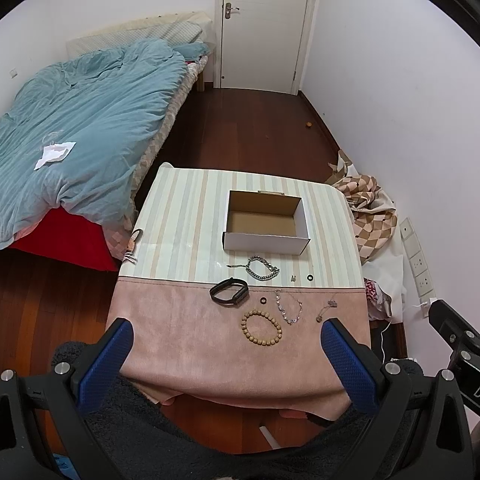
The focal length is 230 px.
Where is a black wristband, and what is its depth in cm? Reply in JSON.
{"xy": [227, 283], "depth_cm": 46.0}
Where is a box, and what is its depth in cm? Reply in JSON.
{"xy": [262, 221], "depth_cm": 55.6}
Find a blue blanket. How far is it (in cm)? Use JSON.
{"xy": [104, 101], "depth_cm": 67.4}
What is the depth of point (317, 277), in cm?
48.6
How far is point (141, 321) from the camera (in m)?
0.424
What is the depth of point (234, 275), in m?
0.484
